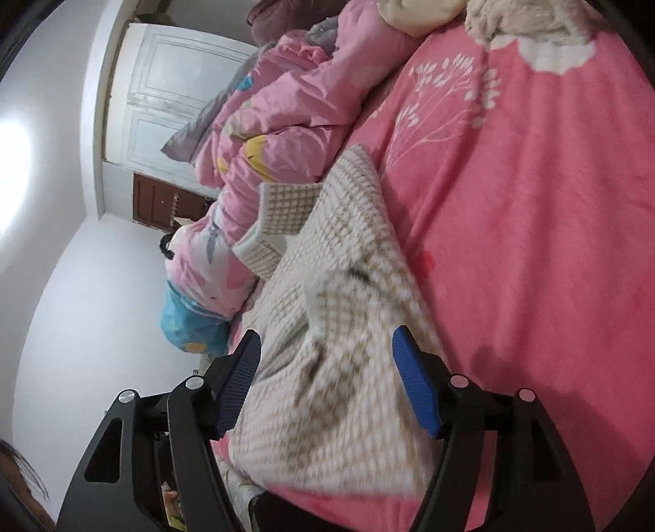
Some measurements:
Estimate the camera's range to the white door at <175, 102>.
1.720 meters
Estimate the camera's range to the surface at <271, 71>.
0.491 meters
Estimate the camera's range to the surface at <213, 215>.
0.627 meters
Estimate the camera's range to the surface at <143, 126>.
1.819 meters
